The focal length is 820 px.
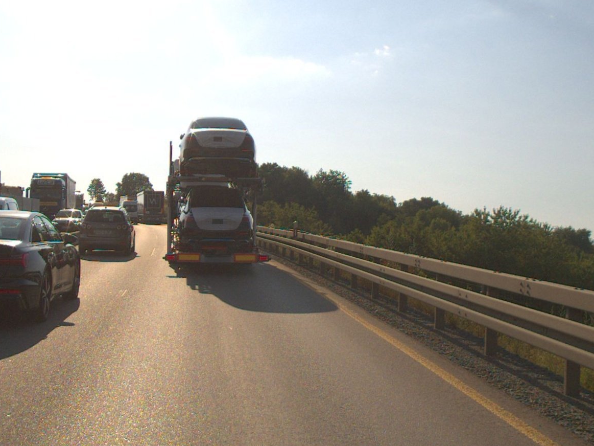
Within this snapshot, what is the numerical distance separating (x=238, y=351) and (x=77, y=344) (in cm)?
182

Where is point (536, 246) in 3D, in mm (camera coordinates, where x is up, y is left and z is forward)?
(-2112, -22793, 80955)

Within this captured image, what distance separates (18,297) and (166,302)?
14.1 ft

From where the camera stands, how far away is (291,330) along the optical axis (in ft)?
34.9

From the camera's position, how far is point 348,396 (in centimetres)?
691

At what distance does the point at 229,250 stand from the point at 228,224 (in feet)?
6.52

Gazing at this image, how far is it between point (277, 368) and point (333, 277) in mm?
11533

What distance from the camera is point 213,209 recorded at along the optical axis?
64.4 ft

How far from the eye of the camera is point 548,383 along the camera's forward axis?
7786 mm

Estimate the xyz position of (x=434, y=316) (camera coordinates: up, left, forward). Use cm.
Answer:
(-135, -206, 1271)

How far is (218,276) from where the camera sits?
19076 mm

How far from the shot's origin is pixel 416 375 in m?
7.93

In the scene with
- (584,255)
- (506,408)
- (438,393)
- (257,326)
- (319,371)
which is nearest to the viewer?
(506,408)

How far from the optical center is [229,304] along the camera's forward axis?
13559 mm

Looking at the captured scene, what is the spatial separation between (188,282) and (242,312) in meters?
4.91

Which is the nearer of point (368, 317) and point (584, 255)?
point (368, 317)

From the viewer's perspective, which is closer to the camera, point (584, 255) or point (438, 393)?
point (438, 393)

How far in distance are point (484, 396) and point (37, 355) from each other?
442 cm

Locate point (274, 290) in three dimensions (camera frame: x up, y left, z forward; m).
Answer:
(-1.23, 0.44, 15.91)

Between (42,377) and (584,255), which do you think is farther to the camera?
(584,255)

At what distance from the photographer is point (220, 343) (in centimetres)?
953

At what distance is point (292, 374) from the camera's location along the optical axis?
25.6 feet

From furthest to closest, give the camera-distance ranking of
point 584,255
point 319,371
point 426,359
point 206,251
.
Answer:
point 584,255 > point 206,251 > point 426,359 > point 319,371
